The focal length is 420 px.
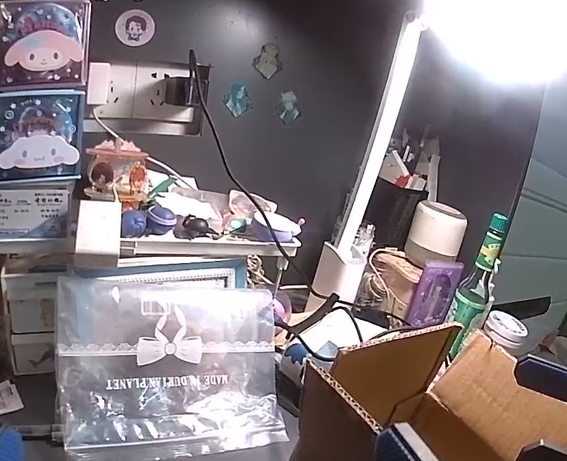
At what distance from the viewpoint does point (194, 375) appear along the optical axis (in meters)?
0.384

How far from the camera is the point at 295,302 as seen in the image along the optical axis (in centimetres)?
57.8

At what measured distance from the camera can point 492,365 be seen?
0.313m

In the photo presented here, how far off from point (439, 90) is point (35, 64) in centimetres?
65.3

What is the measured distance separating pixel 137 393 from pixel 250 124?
1.322 ft

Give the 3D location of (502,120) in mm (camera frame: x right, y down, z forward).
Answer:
(367, -192, 616)

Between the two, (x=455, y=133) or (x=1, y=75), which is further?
(x=455, y=133)

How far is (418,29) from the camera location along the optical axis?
443mm

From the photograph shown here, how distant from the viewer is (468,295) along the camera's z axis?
0.531 m

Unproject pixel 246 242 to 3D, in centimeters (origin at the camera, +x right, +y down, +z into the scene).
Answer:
(-3.9, 1.2, 44.4)

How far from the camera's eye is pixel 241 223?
0.488 metres

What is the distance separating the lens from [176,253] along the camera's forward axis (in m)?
0.417

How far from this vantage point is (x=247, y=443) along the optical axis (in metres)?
0.371

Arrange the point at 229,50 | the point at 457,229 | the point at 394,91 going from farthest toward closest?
the point at 457,229 > the point at 229,50 > the point at 394,91

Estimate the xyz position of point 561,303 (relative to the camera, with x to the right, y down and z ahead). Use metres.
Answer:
(0.941, 0.187, 1.161)

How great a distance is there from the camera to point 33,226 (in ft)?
1.143

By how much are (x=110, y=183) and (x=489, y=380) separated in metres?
0.405

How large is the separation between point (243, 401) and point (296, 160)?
382 millimetres

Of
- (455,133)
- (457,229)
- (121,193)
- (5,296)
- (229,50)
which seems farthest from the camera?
(455,133)

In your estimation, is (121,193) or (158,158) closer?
(121,193)

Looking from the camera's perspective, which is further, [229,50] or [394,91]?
[229,50]

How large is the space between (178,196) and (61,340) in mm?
229

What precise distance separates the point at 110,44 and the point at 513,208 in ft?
2.057
